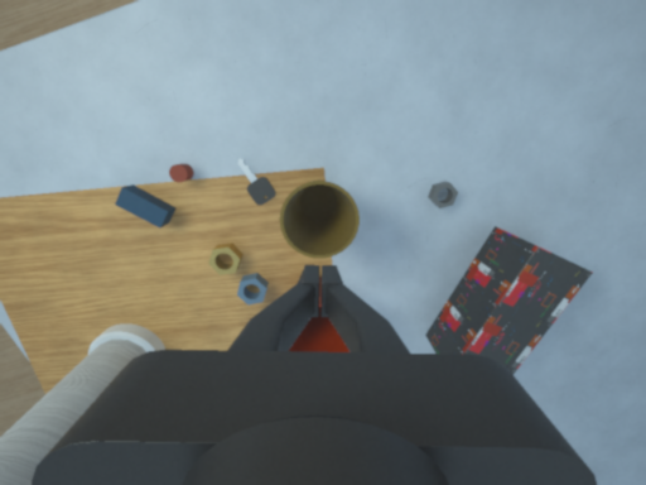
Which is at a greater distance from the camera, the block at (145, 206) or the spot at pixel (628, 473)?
The spot at pixel (628, 473)
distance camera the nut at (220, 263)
About 14 in
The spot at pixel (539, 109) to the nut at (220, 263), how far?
About 15 in
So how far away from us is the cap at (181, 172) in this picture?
About 12 in
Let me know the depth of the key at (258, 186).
About 13 in
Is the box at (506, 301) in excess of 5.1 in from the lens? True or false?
True
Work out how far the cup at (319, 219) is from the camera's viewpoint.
About 14 in
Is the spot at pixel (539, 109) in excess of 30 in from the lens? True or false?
False
